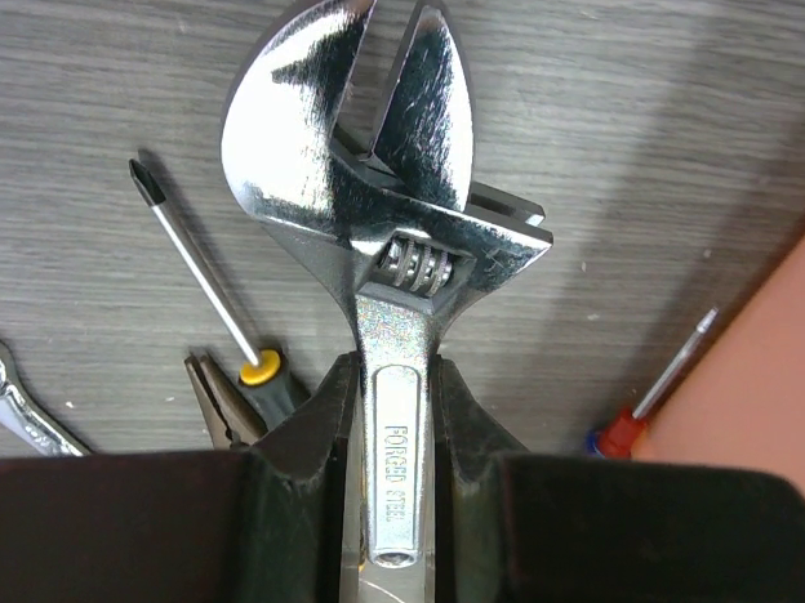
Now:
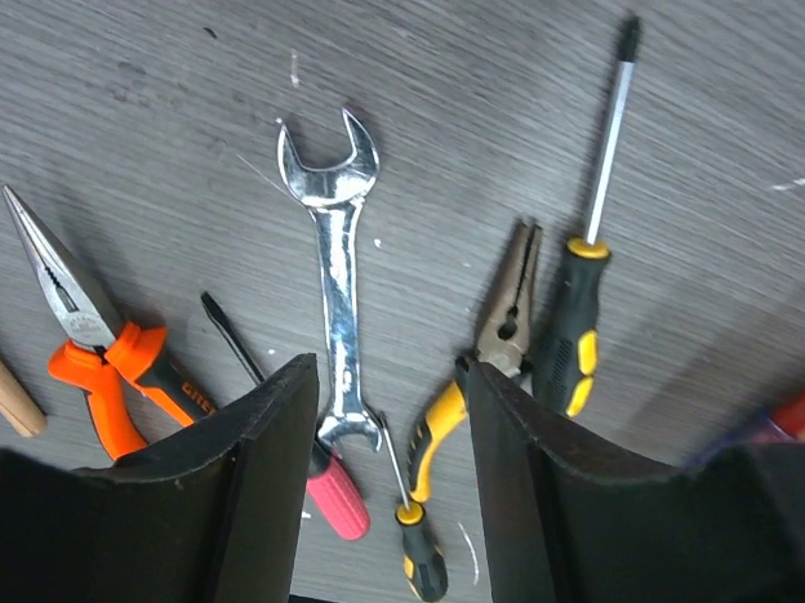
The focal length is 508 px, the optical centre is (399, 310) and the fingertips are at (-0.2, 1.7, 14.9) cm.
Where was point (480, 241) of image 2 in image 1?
[165, 378]
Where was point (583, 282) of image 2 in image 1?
[268, 406]
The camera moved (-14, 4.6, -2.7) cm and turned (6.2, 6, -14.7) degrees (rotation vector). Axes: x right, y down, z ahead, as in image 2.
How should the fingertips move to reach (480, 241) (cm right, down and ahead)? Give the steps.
Match in image 1: (165, 378)
Lens distortion: small
Corrected for the turn = (165, 378) rotated by (-6.2, -6, 14.7) degrees = (76, 366)
Shift in x = 76 - 480 = -404 px
Pixels from centre = 76 - 399 = -323 px
Depth = (focal length × move right - pixels from centre × move ahead) / shift = (508 × (-14) - (-323) × (-2.7)) / (-404) = (-7112 - 872.1) / (-404) = -7984.1 / (-404) = 19.8 cm
Right of the camera = (x - centre x) × depth / focal length = (480 - 399) × 19.8 / 508 = 3.2 cm
Down from the camera = (y - centre y) × depth / focal length = (241 - 310) × 19.8 / 508 = -2.7 cm
From the fingertips = (right, down, depth) - fingertips = (3.2, -2.7, 19.8) - (-0.2, 1.7, 14.9) = (3.4, -4.4, 4.9) cm
Would the fingertips close on that exact spot? no
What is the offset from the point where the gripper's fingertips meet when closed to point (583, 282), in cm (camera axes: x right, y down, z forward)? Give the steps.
Match in image 1: (268, 406)
Lens distortion: small
Corrected for the turn = (268, 406) rotated by (-6.2, -6, 14.7) degrees = (177, 422)
Shift in x = 177 - 583 = -406 px
Pixels from centre = 177 - 399 = -222 px
Depth = (focal length × move right - pixels from centre × move ahead) / shift = (508 × (-14) - (-222) × (-2.7)) / (-406) = (-7112 - 599.4) / (-406) = -7711.4 / (-406) = 19.0 cm
Right of the camera = (x - centre x) × depth / focal length = (583 - 399) × 19.0 / 508 = 6.9 cm
Down from the camera = (y - centre y) × depth / focal length = (282 - 310) × 19.0 / 508 = -1.0 cm
From the fingertips = (right, down, depth) - fingertips = (6.9, -1.0, 19.0) - (-0.2, 1.7, 14.9) = (7.1, -2.7, 4.1) cm
Would the fingertips close on that exact spot? no
